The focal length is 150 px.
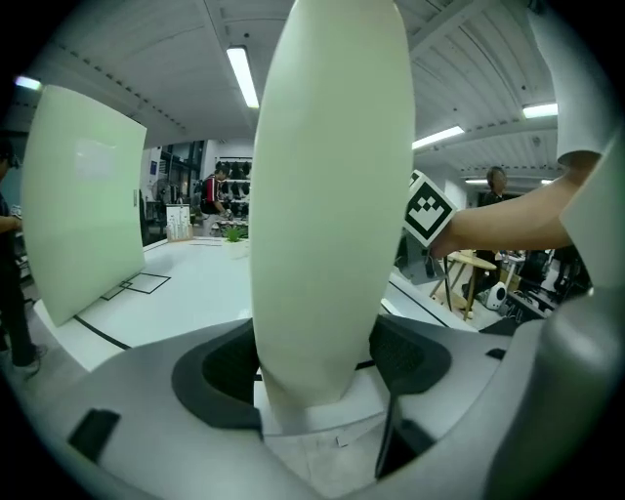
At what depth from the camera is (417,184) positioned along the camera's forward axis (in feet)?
0.457

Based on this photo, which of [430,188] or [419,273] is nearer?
[430,188]

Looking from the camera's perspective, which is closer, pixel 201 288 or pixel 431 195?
pixel 431 195

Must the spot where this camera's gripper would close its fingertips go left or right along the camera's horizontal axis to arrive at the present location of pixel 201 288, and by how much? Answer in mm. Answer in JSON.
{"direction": "left", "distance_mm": 213}

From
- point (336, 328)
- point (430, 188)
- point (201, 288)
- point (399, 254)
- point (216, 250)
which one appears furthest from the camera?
point (216, 250)

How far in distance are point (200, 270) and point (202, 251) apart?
0.472ft

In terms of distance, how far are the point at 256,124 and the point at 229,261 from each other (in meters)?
3.836

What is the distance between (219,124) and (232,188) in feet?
5.682

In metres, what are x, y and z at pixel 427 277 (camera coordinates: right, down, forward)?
(0.176, 0.049, 0.195)

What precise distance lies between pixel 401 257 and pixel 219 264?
1.275 feet

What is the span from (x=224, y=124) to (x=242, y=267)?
13.345ft

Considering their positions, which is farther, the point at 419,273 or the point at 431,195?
the point at 419,273

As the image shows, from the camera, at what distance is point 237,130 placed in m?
2.789

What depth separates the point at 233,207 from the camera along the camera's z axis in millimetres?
2829

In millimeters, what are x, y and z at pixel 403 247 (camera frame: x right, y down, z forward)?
(114, 1, 172)

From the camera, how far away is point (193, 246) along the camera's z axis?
424 mm

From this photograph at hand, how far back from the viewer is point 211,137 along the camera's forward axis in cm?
275.8

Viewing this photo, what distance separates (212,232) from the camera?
2239 mm

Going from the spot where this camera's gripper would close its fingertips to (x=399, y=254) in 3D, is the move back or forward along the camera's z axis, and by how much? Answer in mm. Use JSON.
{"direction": "forward", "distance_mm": 69}

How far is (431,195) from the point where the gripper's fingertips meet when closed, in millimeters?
168

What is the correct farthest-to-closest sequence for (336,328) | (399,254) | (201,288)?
(201,288) → (399,254) → (336,328)

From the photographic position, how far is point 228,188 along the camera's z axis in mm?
2676

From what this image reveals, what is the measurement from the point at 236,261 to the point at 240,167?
3.099 meters

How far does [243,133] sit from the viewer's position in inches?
114.37

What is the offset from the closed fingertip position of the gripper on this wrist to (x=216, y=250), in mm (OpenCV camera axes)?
(-320, -40, 310)

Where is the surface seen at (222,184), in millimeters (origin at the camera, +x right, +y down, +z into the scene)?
(-1893, -1281, 2611)

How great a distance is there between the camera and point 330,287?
0.279 feet
